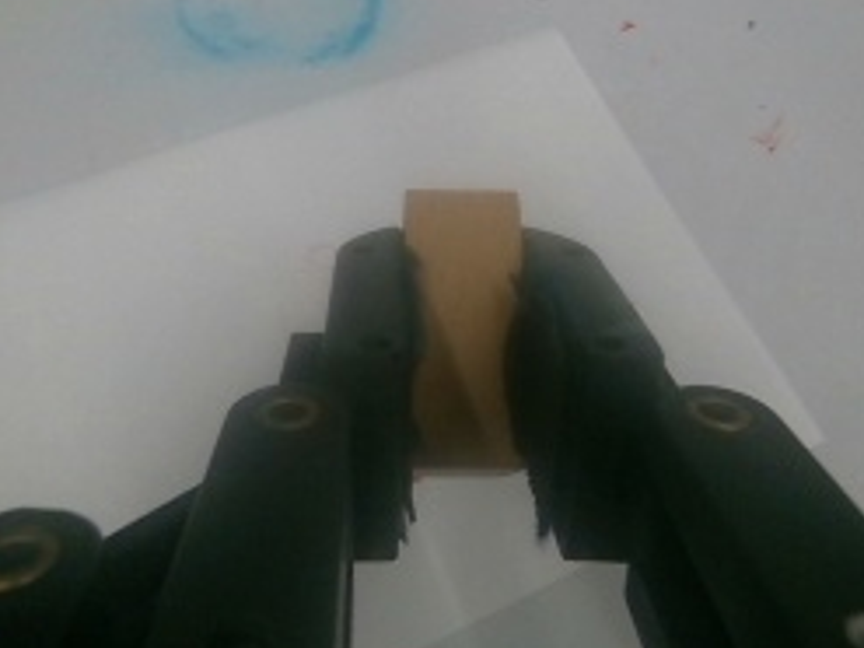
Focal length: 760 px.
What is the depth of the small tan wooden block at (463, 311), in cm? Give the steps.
True size ≈ 4.0 cm
Edges: (463, 190), (463, 471)
Size in the image = 471 - 190 = 281 px
Distance = focal length × true size / size in the image = 760 × 4.0 / 281 = 10.8 cm
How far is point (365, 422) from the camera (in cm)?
7.9
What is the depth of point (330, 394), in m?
0.076
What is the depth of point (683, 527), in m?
0.064
